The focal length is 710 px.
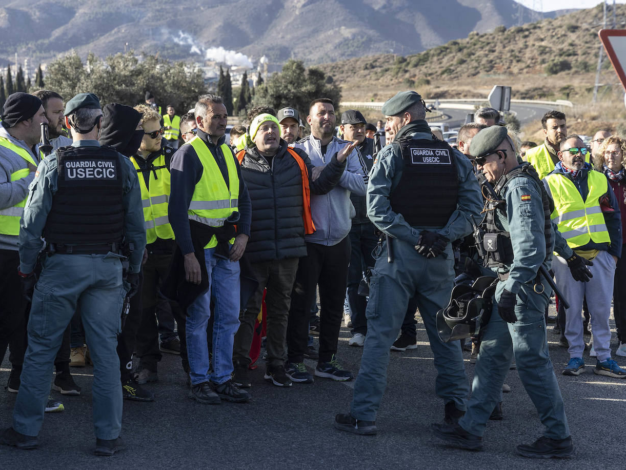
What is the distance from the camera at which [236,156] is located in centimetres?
581

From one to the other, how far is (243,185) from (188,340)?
50.1 inches

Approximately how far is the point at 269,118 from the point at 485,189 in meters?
1.86

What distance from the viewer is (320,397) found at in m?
5.56

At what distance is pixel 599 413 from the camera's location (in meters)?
5.24

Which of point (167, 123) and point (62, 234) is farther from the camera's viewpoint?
point (167, 123)

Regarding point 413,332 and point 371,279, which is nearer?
point 371,279

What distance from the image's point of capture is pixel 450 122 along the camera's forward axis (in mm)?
53103

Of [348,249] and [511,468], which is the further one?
[348,249]

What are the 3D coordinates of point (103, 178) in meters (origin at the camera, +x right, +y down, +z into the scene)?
(-1.28, -0.34, 4.32)

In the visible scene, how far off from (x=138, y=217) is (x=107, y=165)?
39 cm

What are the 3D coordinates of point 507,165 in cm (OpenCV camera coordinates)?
(125, -44, 460)

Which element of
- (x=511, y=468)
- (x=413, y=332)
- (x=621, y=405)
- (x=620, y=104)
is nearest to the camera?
(x=511, y=468)

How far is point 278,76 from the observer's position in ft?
137

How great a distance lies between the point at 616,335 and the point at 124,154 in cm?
543

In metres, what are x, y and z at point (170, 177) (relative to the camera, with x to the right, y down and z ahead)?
(-1.13, -0.46, 5.62)

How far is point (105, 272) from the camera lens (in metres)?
4.34

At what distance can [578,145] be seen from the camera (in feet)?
21.4

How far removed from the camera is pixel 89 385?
5690 millimetres

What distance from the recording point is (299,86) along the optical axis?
40.6 metres

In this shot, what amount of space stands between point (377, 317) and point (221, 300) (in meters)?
1.34

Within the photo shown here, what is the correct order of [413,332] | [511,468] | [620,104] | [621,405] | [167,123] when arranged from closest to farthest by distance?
[511,468] → [621,405] → [413,332] → [167,123] → [620,104]

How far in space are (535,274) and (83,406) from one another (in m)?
3.31
